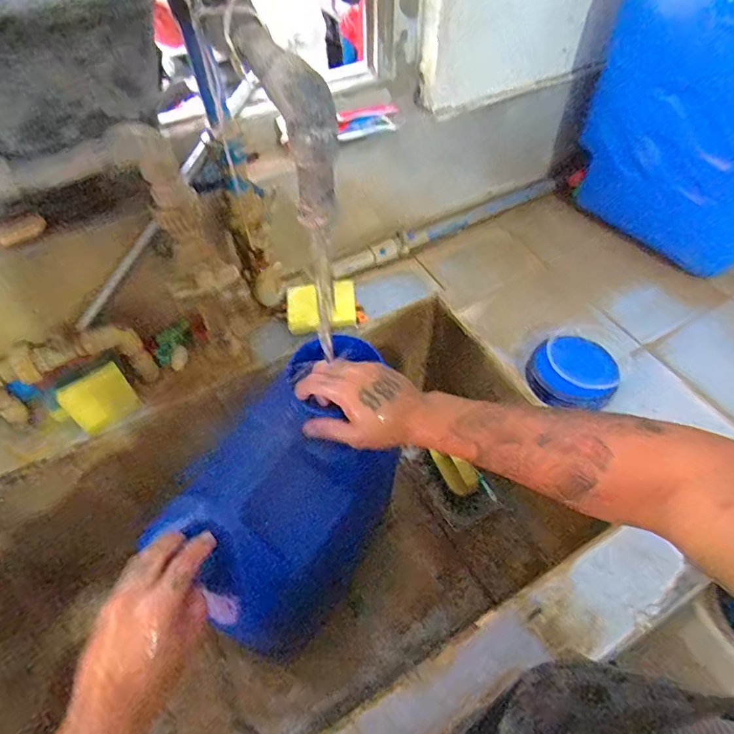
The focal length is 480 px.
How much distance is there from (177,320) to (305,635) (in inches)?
19.86

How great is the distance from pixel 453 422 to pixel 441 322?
380 millimetres

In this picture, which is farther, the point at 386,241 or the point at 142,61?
the point at 386,241

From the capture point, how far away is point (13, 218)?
1.777 feet

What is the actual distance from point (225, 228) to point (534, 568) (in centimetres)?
71.1

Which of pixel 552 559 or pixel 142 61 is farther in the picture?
pixel 552 559

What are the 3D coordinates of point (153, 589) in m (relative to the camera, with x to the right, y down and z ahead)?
(-0.163, 0.170, 0.367)

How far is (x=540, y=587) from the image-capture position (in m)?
0.52

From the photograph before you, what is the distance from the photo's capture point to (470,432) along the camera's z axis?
17.53 inches

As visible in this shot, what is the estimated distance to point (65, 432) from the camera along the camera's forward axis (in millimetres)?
652

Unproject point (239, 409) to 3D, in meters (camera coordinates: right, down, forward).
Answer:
(-0.199, 0.066, 0.748)

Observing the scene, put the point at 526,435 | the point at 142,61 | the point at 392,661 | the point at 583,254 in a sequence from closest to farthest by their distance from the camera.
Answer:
1. the point at 142,61
2. the point at 526,435
3. the point at 392,661
4. the point at 583,254

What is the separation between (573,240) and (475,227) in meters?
0.17

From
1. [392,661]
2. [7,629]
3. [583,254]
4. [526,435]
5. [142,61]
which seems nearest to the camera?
[142,61]

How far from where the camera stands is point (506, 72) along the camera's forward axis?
79.8 cm

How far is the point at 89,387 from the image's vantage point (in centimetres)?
61.9

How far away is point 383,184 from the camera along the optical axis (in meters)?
0.76

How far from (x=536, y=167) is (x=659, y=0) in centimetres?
30.9

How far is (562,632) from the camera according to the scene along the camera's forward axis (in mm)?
495

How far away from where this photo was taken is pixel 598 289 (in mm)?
790

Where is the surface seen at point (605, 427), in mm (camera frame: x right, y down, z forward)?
(194, 49, 390)

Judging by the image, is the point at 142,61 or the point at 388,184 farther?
the point at 388,184

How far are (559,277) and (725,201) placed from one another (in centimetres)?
29.7
